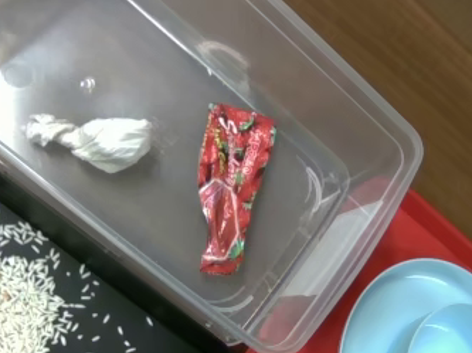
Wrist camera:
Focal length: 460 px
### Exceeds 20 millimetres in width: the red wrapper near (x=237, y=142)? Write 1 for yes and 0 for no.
1

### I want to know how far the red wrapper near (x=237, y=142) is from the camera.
361 millimetres

